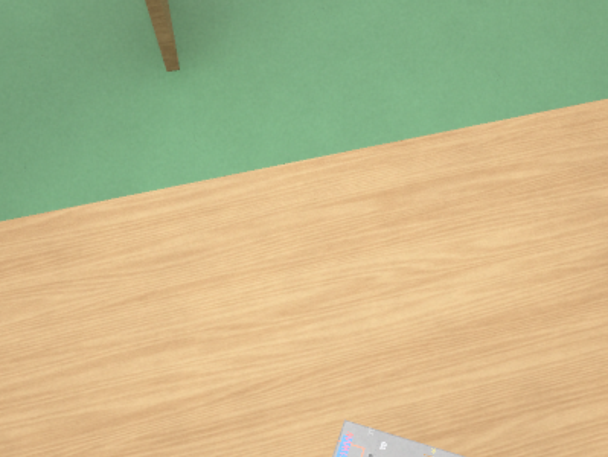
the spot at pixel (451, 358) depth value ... 36 centimeters
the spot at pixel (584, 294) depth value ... 38 centimeters
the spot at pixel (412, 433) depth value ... 33 centimeters
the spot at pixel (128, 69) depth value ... 161 centimeters
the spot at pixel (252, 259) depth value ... 41 centimeters
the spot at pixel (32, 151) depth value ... 144 centimeters
